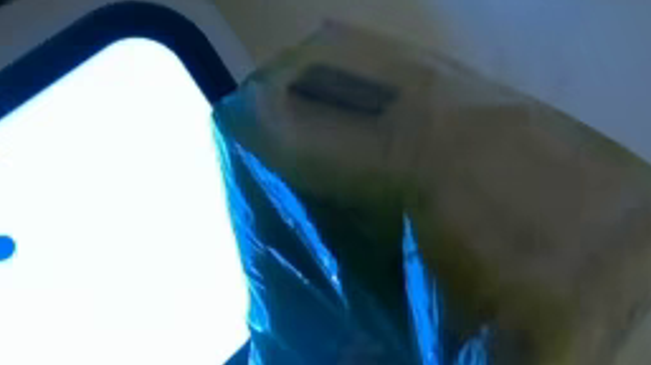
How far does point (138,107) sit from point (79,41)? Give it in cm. 1.6 cm
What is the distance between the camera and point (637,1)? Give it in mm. 168 mm
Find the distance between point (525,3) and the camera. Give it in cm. 18.0 cm
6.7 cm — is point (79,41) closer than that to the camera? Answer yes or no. no
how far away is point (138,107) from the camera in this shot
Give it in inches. 6.6 in
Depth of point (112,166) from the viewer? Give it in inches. 6.5 in
